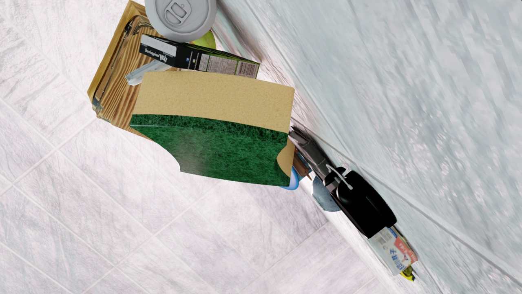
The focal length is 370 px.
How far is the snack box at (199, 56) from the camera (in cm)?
51.9
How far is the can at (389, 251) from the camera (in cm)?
55.4
